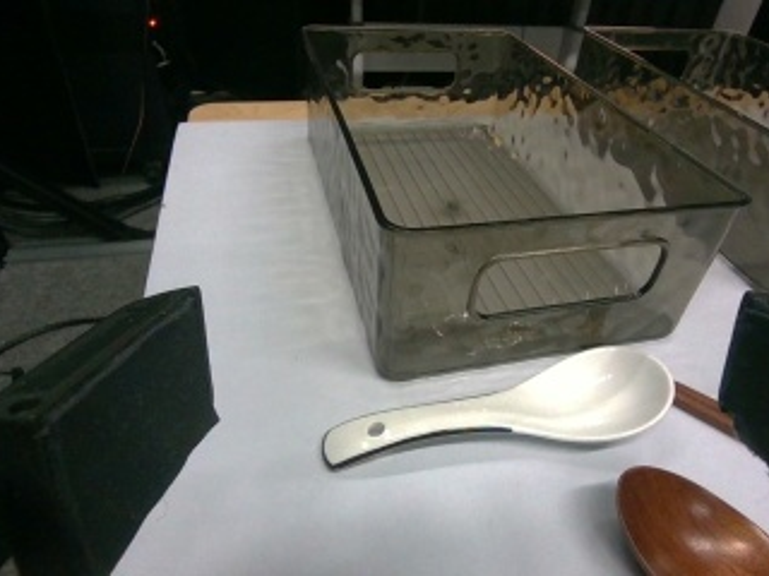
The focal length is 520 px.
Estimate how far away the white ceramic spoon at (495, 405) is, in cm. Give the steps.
Real size ≈ 12.4 cm
Opposite edges: (353, 418), (674, 389)
Size in the image = √((674 - 353)² + (418 - 389)²) = 322 px
Depth = focal length · real size / size in the image = 520 · 12.4 / 322 = 20.0 cm
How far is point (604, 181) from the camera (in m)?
0.299
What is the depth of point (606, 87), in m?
0.403
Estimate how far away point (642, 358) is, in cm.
21.3
